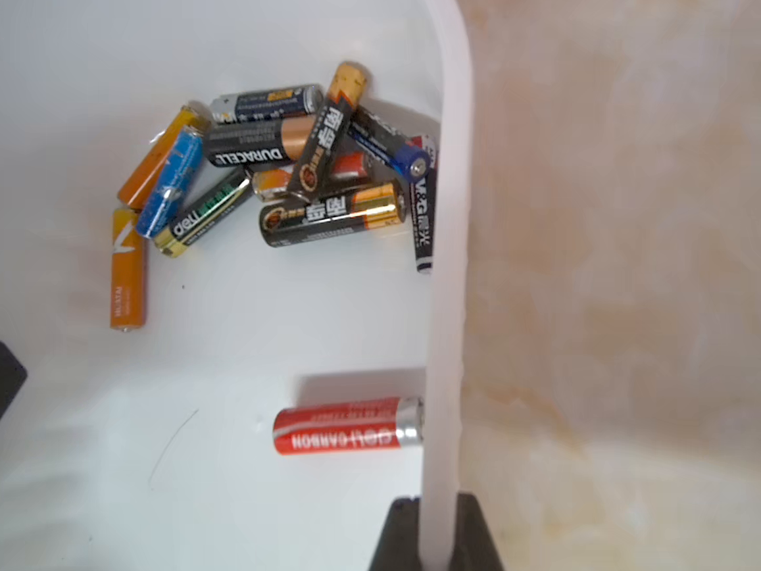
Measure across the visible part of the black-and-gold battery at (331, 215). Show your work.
True span ≈ 5.0 cm
Edges: (261, 229), (403, 201)
Span in the image = √((403 − 261)² + (229 − 201)²) = 145 px
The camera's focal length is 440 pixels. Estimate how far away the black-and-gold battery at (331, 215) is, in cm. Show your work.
Depth = focal length × true span ÷ span in the image = 440 × 5.0 ÷ 145 = 15.2 cm
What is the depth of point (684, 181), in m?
0.139
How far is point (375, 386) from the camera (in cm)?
14.8
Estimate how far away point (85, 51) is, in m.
0.139
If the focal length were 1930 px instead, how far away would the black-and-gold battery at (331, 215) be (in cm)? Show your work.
Depth = focal length × true span ÷ span in the image = 1930 × 5.0 ÷ 145 = 66.6 cm
